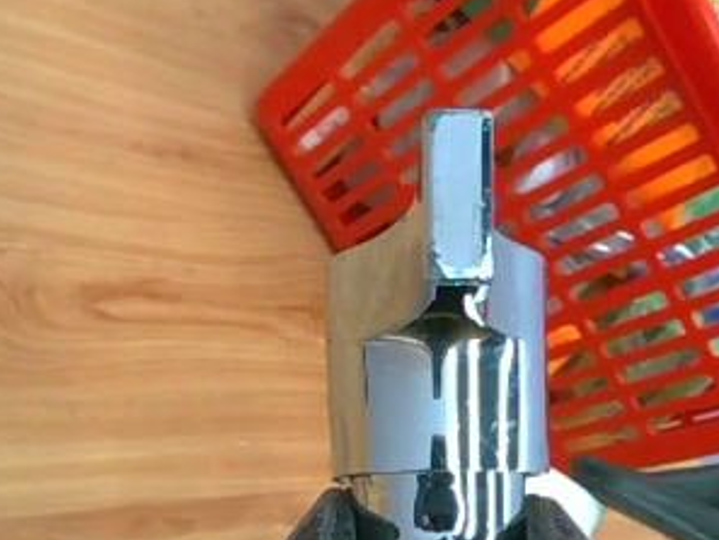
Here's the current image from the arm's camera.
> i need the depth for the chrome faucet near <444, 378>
12.4 centimeters
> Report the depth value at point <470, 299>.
12.5 centimeters
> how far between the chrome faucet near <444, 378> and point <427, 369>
0.2 centimeters
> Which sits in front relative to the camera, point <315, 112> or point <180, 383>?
Point <180, 383>
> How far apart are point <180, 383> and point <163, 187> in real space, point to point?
9.7 centimeters
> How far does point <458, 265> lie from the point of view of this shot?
12.0 centimeters
